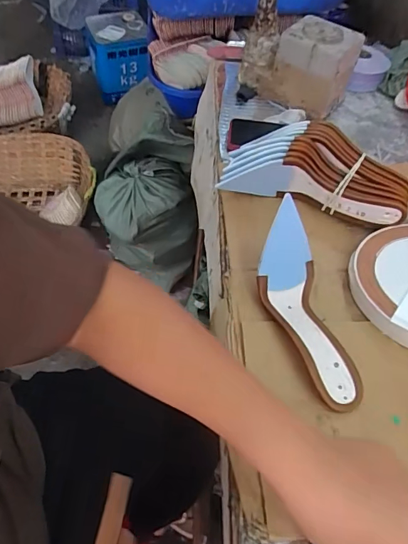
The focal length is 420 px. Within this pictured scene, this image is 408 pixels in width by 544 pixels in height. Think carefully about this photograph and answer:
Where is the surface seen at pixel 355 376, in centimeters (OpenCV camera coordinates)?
(15.9, 11.1, 44.5)

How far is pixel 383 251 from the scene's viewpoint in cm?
53.6

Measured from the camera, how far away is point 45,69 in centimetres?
196.5

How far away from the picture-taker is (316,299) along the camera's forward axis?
0.522 meters

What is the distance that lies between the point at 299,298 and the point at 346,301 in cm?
6.3

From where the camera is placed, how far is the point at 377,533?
27.4 cm

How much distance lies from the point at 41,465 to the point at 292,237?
0.402m

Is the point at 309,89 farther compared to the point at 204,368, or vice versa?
the point at 309,89

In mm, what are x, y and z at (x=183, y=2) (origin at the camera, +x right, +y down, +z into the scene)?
(-49, -631, 991)

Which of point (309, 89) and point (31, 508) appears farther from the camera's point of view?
point (309, 89)

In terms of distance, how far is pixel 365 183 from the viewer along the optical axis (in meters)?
0.583

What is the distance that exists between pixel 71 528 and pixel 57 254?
415mm

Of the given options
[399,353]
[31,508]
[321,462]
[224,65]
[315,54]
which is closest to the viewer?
[321,462]

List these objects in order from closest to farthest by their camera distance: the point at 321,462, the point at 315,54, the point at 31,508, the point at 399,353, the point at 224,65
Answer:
the point at 321,462, the point at 31,508, the point at 399,353, the point at 315,54, the point at 224,65

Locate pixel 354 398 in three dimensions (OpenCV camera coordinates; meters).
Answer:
(0.154, 0.131, 0.434)

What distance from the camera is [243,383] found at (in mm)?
317

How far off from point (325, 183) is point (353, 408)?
29.8cm

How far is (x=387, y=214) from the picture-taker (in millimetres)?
563

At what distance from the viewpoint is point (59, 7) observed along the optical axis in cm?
216.1

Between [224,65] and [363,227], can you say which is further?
[224,65]

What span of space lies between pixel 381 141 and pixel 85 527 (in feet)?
2.419

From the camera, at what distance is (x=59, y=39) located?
233.1 centimetres

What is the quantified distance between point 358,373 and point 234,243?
0.740 feet
